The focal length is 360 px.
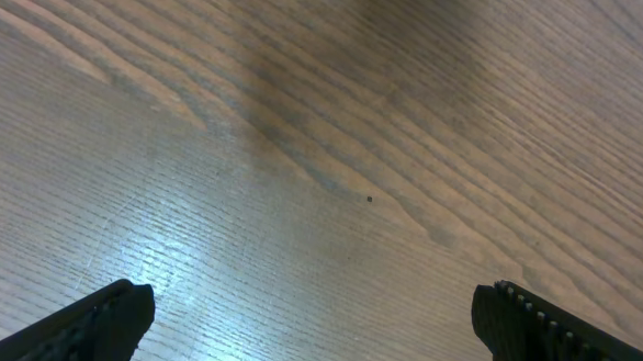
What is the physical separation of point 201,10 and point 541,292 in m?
0.304

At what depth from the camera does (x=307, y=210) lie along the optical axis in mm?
230

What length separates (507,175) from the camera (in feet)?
0.826

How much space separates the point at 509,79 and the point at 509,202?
0.086 metres

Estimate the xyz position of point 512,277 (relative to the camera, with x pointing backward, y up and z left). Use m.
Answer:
(-0.261, -0.070, -0.139)

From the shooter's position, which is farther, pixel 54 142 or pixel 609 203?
pixel 609 203

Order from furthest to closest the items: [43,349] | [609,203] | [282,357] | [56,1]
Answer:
[609,203], [282,357], [56,1], [43,349]

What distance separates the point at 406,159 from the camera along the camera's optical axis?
238 millimetres

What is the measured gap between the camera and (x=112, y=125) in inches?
8.08

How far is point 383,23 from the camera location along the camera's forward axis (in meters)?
0.226

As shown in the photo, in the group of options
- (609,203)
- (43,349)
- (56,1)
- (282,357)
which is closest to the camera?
(43,349)

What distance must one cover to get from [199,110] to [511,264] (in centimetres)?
24.0

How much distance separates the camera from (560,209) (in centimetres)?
26.2

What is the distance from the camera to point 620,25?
0.836ft

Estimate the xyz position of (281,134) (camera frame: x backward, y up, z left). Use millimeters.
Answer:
(-222, 29, 25)

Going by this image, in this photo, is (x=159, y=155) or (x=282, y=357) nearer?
(x=159, y=155)

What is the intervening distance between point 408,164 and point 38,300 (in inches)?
9.57

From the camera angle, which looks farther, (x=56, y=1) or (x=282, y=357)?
(x=282, y=357)

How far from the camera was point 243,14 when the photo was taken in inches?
8.30

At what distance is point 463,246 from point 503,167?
62 millimetres

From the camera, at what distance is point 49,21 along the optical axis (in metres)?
0.194

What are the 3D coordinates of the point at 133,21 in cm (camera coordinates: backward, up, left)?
(-20.1, 9.2, 10.9)

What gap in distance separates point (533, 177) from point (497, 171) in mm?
29
